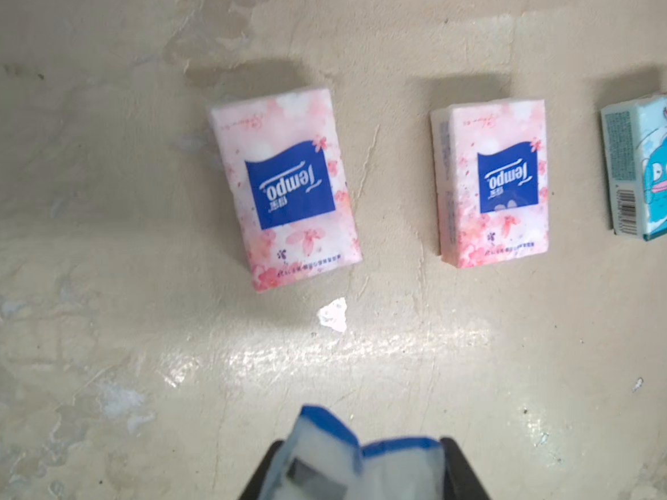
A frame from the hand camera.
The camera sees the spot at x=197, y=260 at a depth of 18.8 centimetres.
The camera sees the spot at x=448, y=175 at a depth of 18.3 centimetres.
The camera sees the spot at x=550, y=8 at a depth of 19.7 centimetres.
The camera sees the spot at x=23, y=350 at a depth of 18.2 centimetres.
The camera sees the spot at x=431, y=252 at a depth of 20.9 centimetres.
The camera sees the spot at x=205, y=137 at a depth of 17.9 centimetres.
